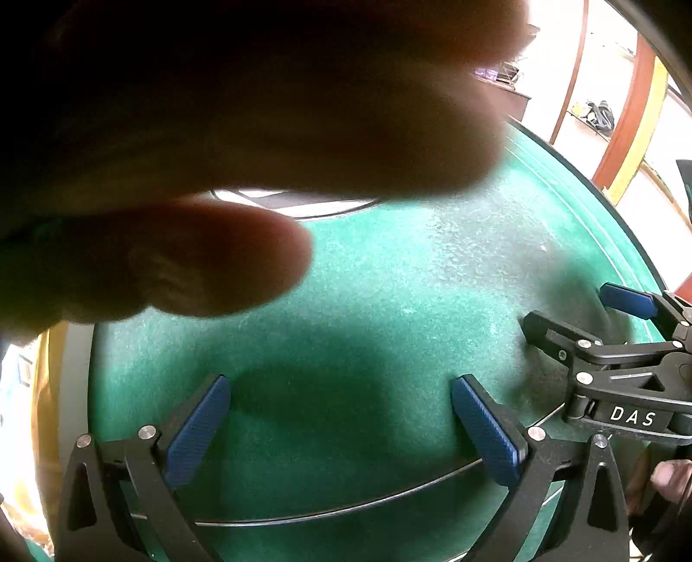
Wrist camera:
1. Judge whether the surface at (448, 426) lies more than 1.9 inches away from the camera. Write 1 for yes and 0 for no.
1
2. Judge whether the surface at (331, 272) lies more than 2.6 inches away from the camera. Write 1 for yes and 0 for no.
1
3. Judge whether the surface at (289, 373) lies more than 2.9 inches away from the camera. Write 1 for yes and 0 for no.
1
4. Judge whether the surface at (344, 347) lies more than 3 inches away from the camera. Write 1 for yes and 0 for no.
1
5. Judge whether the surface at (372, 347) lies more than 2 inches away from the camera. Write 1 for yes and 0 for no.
1
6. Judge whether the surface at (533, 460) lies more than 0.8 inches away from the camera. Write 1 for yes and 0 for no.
1
